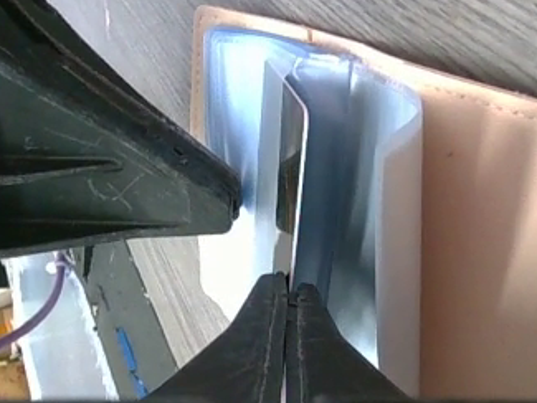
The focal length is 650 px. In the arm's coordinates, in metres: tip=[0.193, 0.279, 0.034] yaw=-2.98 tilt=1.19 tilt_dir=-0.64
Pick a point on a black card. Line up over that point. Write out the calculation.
Black card: pixel (286, 174)
Going straight down, the gripper lands at: (356, 282)
Gap right in the image ≈ -0.012 m
Gap up in the image ≈ 0.026 m
Image right, in the arm's axes = (cos(yaw), sin(yaw)) = (cos(-2.98), sin(-2.98)) = (-0.987, -0.161)
Image up, in the arm's axes = (-sin(yaw), cos(yaw)) = (0.161, -0.987)
Move = gap right · image right + gap up · image up = -0.012 · (-0.987, -0.161) + 0.026 · (0.161, -0.987) = (0.016, -0.024) m
Goal = tip + move = (0.193, 0.279) + (0.016, -0.024) = (0.209, 0.255) m
Distance to move = √(0.016² + (-0.024)²) = 0.029 m
Already lined up (within 0.02 m)? 0.029 ≥ 0.02, so no
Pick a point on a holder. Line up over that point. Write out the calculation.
Holder: pixel (527, 248)
Going straight down, the gripper lands at: (356, 282)
Gap right in the image ≈ 0.054 m
Gap up in the image ≈ 0.019 m
Image right, in the arm's axes = (cos(yaw), sin(yaw)) = (cos(-2.98), sin(-2.98)) = (-0.987, -0.161)
Image up, in the arm's axes = (-sin(yaw), cos(yaw)) = (0.161, -0.987)
Move = gap right · image right + gap up · image up = 0.054 · (-0.987, -0.161) + 0.019 · (0.161, -0.987) = (-0.050, -0.027) m
Goal = tip + move = (0.193, 0.279) + (-0.050, -0.027) = (0.143, 0.252) m
Distance to move = √((-0.050)² + (-0.027)²) = 0.057 m
Already lined up (within 0.02 m)? 0.057 ≥ 0.02, so no
